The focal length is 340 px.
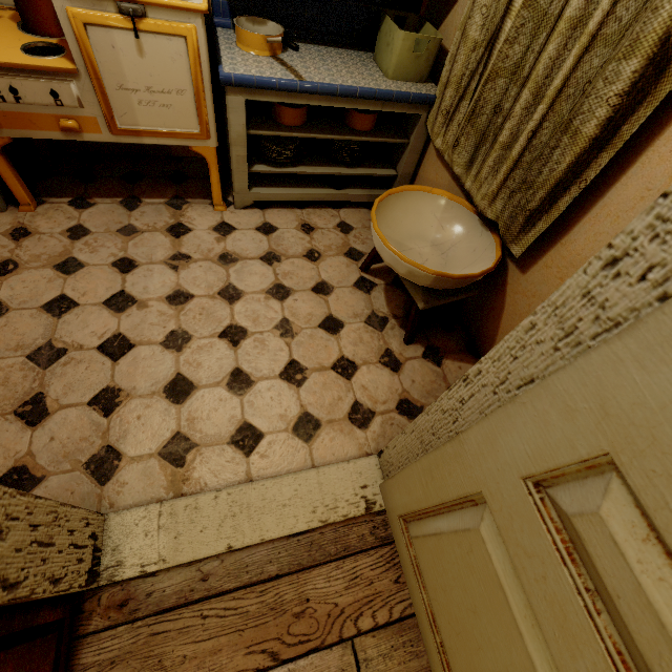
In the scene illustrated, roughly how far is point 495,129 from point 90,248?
7.44 feet

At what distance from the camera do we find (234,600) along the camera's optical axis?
3.99 ft

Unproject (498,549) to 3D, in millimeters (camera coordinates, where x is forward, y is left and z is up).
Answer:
(798, -385, -507)

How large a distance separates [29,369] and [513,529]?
196 centimetres

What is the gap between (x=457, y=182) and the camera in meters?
2.07

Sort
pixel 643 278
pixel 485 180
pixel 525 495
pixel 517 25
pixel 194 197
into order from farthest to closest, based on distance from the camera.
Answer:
pixel 194 197 → pixel 485 180 → pixel 517 25 → pixel 525 495 → pixel 643 278

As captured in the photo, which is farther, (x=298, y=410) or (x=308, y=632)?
(x=298, y=410)

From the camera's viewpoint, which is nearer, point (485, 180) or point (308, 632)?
point (308, 632)

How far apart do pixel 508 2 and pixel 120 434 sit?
96.9 inches

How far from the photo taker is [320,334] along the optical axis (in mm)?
1911

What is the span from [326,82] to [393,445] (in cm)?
191

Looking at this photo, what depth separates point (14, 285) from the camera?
174 cm

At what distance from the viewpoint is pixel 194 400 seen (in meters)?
1.58

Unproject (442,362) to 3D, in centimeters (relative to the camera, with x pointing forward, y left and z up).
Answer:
(196, -62, -16)

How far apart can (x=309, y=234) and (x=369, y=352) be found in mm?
990

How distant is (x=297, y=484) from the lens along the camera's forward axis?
1.43 meters

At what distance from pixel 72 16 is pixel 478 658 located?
106 inches

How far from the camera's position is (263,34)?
1996 millimetres

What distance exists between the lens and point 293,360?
179cm

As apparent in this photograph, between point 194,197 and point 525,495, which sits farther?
point 194,197

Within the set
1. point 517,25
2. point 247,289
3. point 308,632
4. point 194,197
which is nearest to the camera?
point 308,632

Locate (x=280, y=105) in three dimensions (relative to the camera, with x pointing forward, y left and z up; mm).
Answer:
(2008, 329, 1377)

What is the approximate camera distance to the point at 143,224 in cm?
213
